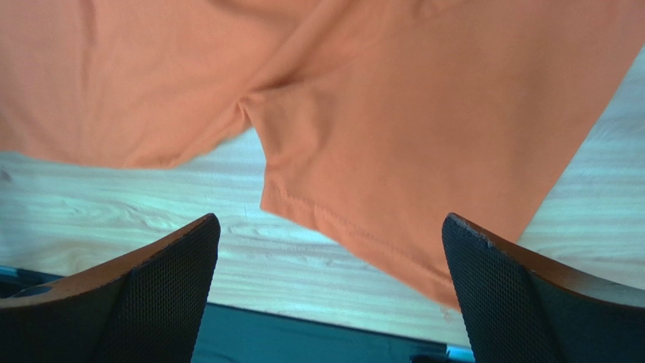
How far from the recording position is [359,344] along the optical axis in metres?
0.283

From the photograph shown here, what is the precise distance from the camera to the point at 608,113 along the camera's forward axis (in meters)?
0.173

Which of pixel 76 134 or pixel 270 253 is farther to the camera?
pixel 76 134

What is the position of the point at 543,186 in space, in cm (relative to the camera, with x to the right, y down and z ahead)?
(11.9, 0.3, 19.6)

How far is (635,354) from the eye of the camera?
0.054m

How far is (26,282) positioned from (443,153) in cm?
49.9

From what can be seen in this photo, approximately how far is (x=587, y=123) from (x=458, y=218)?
0.343ft

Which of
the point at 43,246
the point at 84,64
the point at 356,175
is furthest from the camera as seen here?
the point at 43,246

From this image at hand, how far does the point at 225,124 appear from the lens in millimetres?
264

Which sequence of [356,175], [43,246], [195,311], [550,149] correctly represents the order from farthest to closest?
[43,246] → [356,175] → [550,149] → [195,311]

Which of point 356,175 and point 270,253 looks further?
point 270,253

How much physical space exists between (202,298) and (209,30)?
18.3 centimetres

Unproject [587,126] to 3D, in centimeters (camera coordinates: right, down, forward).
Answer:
(13.1, -2.7, 17.8)

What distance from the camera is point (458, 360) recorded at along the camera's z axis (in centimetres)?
25.0

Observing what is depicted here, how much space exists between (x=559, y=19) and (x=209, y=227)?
0.592 ft

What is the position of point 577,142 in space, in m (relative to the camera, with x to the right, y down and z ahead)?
(0.129, -0.020, 0.182)

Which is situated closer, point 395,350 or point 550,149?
point 550,149

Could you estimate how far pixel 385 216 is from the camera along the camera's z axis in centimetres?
23.9

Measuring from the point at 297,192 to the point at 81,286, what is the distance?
185 mm

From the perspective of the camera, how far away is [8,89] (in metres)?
0.346

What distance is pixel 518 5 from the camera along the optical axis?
172mm

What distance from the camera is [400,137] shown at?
8.56 inches

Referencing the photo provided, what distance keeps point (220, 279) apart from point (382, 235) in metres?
0.154
